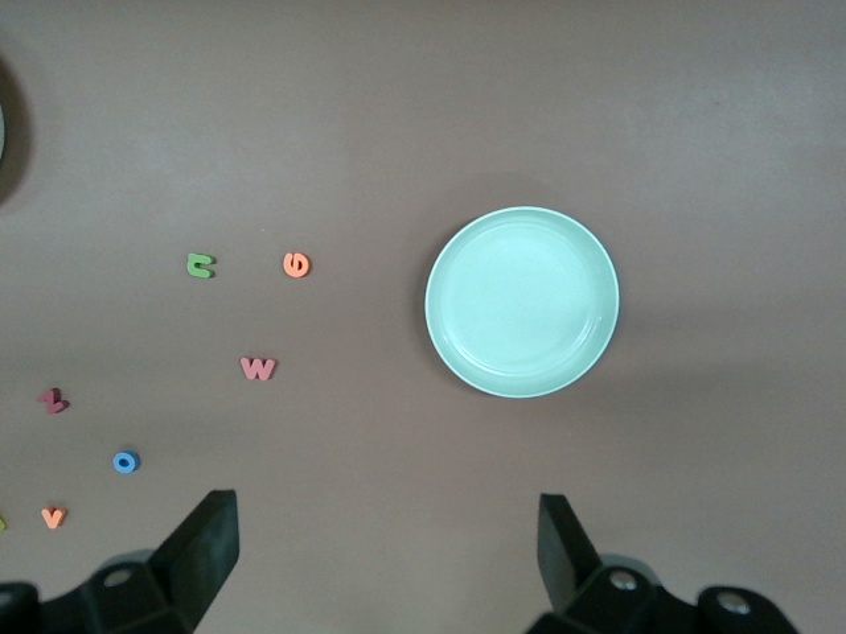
[INFO] the blue plate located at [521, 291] height off gripper centerline, wrist view: up by 5 centimeters
[INFO] end effector approach distance the blue plate: 38 centimeters
[INFO] the blue plate left/right from fingers: right by 11 centimeters
